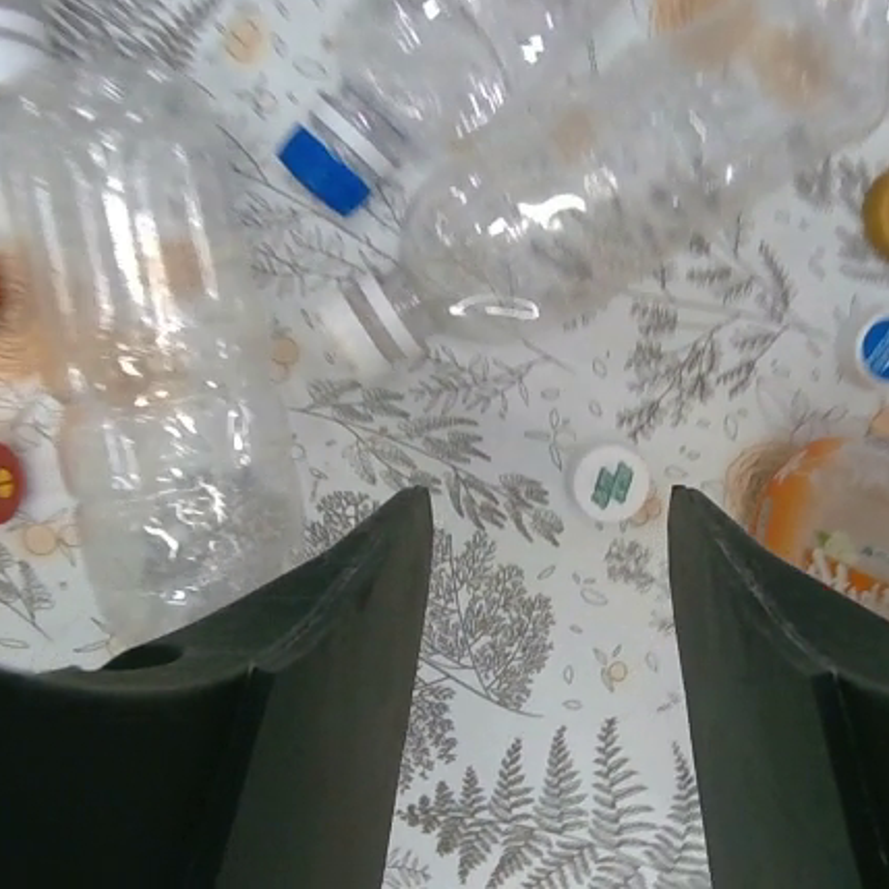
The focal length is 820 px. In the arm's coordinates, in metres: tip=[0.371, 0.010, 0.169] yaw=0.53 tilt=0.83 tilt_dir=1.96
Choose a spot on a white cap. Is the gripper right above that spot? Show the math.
White cap: at (610, 483)
Where the gripper would land: (491, 428)
Error right in the picture ≈ 0.043 m
Error up in the picture ≈ -0.020 m
Picture right, in the arm's axes = (cos(yaw), sin(yaw)) = (cos(0.53), sin(0.53)) = (0.863, 0.506)
Picture up, in the arm's axes = (-sin(yaw), cos(yaw)) = (-0.506, 0.863)
Move = error right * picture right + error up * picture up = 0.043 * (0.863, 0.506) + (-0.020) * (-0.506, 0.863) = (0.047, 0.004) m
Target = tip + move = (0.371, 0.010) + (0.047, 0.004) = (0.418, 0.014) m
Distance to move = sqrt(0.047^2 + 0.004^2) = 0.047 m
Lined up (within 0.02 m)? 0.047 >= 0.02, so no
